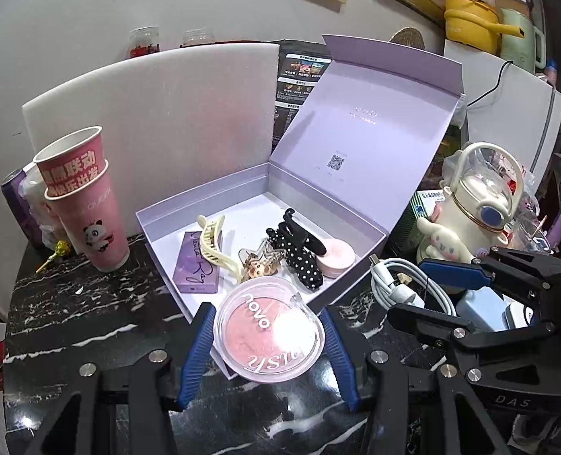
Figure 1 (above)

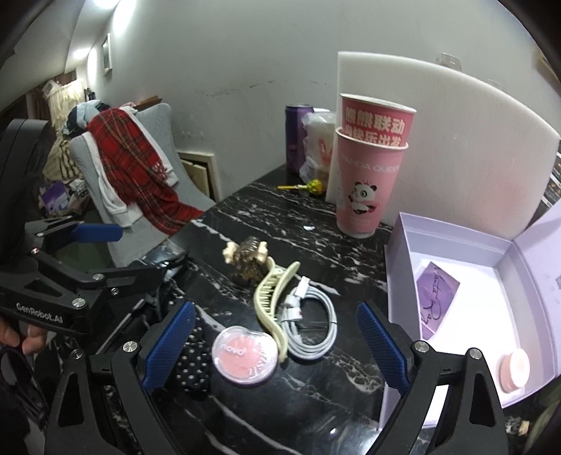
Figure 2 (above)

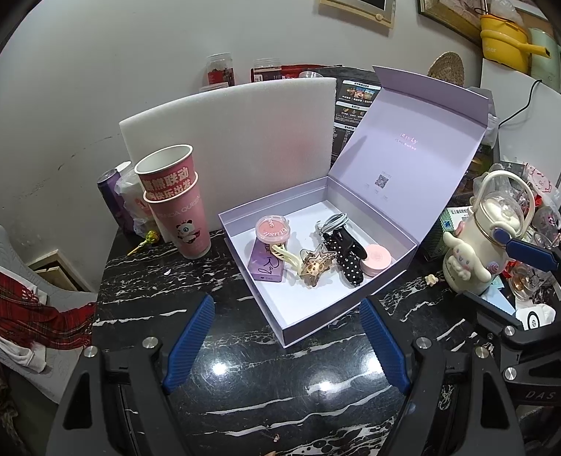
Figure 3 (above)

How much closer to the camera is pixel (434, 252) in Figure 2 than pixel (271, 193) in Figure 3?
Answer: 170 mm.
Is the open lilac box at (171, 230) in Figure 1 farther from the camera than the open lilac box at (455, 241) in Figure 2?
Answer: Yep.
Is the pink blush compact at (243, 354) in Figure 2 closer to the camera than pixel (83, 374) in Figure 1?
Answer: Nope.
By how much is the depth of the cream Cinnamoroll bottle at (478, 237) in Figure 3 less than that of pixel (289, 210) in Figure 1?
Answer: 136 mm.
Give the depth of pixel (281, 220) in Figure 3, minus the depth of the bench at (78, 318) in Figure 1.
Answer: 137 mm.
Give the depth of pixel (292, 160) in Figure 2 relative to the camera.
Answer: 415 mm.
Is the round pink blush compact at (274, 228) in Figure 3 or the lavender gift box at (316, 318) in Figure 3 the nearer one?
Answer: The lavender gift box.
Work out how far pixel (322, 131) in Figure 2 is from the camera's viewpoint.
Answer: 308 mm.
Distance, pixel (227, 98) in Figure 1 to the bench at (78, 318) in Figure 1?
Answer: 340 mm.
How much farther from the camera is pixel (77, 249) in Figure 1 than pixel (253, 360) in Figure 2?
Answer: 125 mm.
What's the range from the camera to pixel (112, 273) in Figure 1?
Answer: 269 mm.
